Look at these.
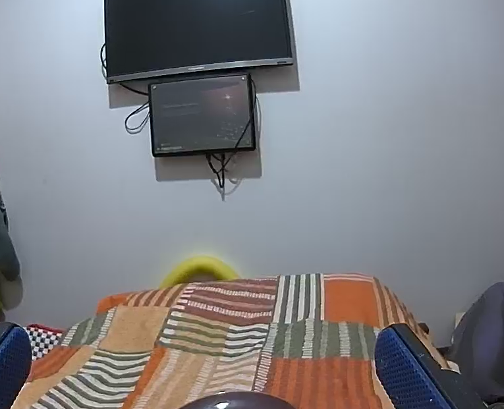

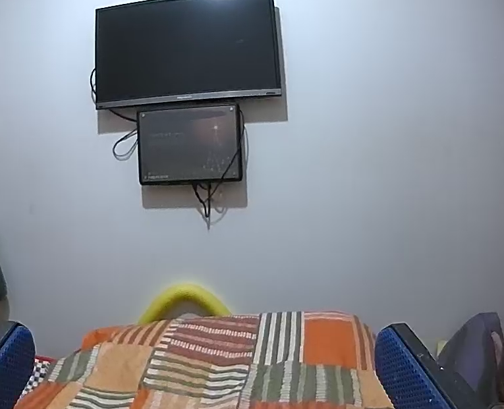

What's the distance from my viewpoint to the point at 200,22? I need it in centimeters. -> 145
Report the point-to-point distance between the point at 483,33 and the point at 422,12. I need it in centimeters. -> 31
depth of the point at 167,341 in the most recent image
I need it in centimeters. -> 82
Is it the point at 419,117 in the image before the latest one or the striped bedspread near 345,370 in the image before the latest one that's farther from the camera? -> point at 419,117 in the image before the latest one
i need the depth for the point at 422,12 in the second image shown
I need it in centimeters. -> 149
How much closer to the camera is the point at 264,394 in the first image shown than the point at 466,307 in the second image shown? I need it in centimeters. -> 107
